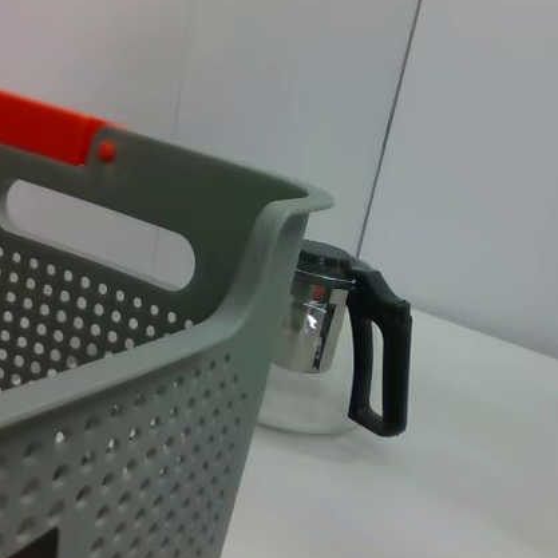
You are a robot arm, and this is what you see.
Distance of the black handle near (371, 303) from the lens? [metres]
Somewhere near 0.529 m.
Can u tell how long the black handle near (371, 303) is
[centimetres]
close to 10.9 cm
